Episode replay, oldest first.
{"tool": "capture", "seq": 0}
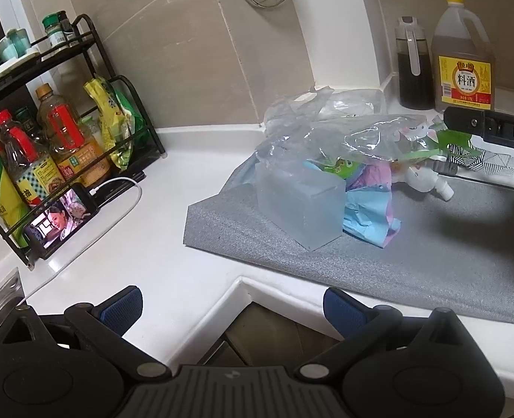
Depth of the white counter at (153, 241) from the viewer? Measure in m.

About 0.378 m.

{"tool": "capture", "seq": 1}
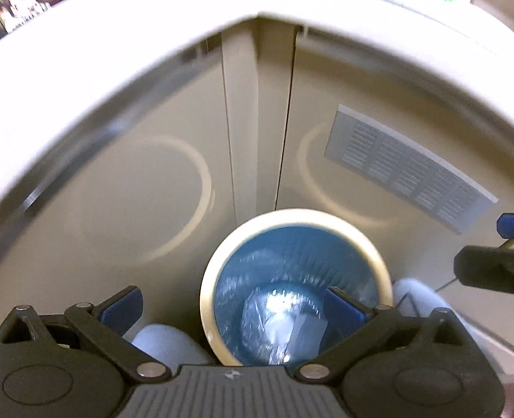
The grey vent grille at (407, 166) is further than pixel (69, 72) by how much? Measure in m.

About 0.193 m.

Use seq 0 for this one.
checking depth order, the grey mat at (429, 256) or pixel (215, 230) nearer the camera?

The grey mat at (429, 256).

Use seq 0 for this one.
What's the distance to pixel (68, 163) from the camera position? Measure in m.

About 0.474 m.

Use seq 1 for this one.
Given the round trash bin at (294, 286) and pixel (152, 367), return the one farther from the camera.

The round trash bin at (294, 286).

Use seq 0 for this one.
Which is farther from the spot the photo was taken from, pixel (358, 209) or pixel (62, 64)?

Pixel (62, 64).

